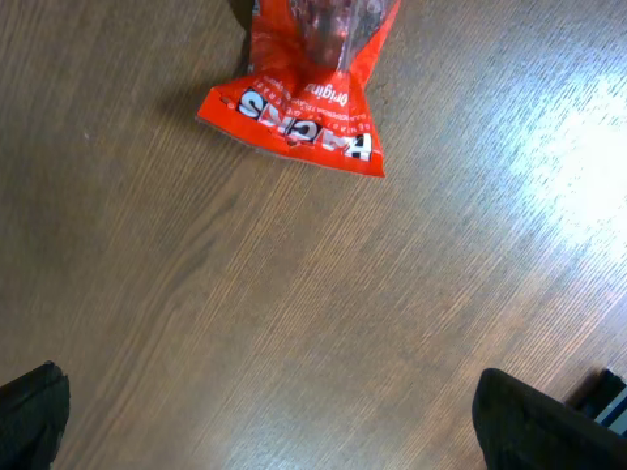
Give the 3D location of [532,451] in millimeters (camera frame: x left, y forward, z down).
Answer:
(-39, 80, 39)

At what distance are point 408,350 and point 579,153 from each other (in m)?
0.185

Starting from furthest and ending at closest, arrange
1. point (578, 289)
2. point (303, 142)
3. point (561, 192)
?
point (578, 289), point (561, 192), point (303, 142)

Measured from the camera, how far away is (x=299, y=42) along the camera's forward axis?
250mm

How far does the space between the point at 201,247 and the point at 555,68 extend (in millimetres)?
268

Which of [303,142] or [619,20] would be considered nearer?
[303,142]

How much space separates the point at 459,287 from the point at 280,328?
0.456ft

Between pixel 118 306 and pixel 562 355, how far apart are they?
0.351 metres

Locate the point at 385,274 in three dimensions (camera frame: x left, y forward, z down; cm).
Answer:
(-5.3, 32.5, 3.0)

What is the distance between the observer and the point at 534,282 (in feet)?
1.089

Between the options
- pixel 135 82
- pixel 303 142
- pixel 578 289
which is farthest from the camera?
pixel 578 289

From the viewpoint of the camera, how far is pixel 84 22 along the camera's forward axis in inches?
10.43

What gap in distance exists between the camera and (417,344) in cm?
34.2

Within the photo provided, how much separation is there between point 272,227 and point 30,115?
0.190 m

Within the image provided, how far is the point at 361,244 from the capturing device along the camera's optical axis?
317mm

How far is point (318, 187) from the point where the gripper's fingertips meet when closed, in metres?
0.221

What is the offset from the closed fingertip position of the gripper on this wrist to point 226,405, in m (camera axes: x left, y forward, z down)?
(0.063, 0.257, 0.109)

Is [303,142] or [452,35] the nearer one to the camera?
[303,142]

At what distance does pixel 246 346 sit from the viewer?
13.26 inches

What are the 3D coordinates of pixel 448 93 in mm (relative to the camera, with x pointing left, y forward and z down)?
(-89, 290, -94)

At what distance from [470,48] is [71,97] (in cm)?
27.0

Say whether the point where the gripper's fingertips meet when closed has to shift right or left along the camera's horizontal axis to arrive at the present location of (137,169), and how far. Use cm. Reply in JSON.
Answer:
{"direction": "left", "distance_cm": 11.6}

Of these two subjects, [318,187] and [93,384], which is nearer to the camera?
[318,187]

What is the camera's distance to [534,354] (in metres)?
0.349

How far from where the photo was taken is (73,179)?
29.3 cm

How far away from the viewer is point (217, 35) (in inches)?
10.71

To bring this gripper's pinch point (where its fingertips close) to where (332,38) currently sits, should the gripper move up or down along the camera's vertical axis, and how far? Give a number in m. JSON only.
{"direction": "up", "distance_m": 0.146}
